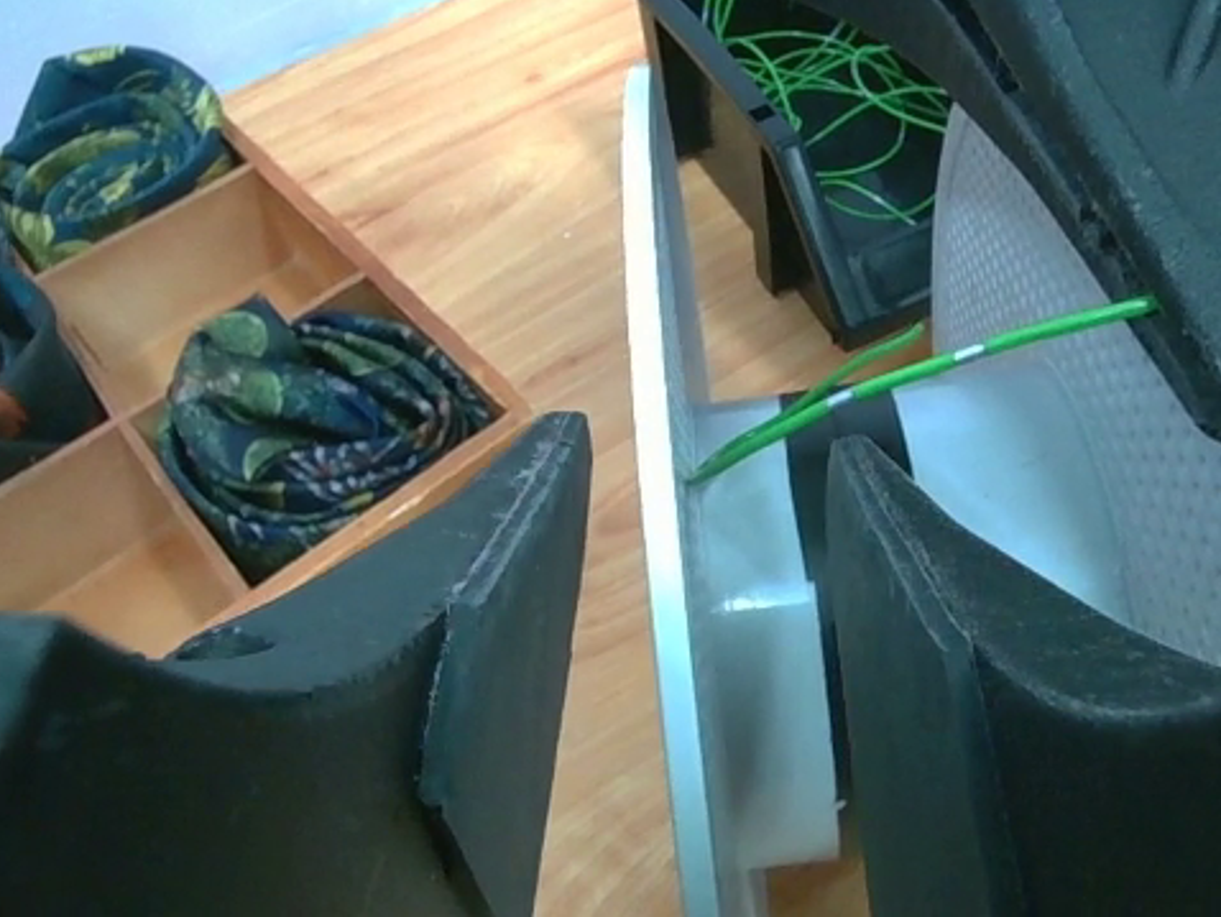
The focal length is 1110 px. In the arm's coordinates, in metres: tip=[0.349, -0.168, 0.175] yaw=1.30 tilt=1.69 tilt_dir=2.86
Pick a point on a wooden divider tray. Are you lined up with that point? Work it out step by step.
Wooden divider tray: pixel (83, 545)
Spot straight below the gripper: (724, 528)
Gap right in the picture ≈ -0.211 m
Gap up in the picture ≈ 0.093 m
Picture right, in the arm's axes = (cos(yaw), sin(yaw)) = (cos(1.30), sin(1.30)) = (0.267, 0.964)
Picture up, in the arm's axes = (-sin(yaw), cos(yaw)) = (-0.964, 0.267)
Move = gap right × picture right + gap up × picture up = -0.211 × (0.267, 0.964) + 0.093 × (-0.964, 0.267) = (-0.146, -0.179) m
New position = tip + move = (0.349, -0.168) + (-0.146, -0.179) = (0.203, -0.347) m
Length of the move = √((-0.146)² + (-0.179)²) = 0.231 m
Lined up (within 0.02 m)? 0.231 ≥ 0.02, so no
